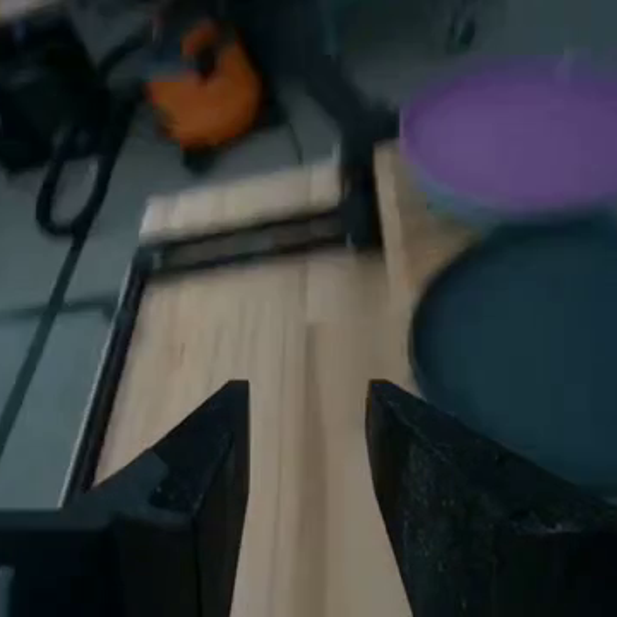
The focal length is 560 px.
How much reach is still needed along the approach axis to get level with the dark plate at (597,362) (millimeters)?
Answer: 203 millimeters
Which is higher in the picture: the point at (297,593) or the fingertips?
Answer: the fingertips
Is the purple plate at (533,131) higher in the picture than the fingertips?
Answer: yes
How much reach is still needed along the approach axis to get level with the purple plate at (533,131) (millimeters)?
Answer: 376 millimeters
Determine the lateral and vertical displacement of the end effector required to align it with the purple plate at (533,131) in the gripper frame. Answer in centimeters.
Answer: 20.5 centimeters right; 4.2 centimeters up
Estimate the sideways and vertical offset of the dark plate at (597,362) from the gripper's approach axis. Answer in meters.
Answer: 0.186 meters right; 0.084 meters down
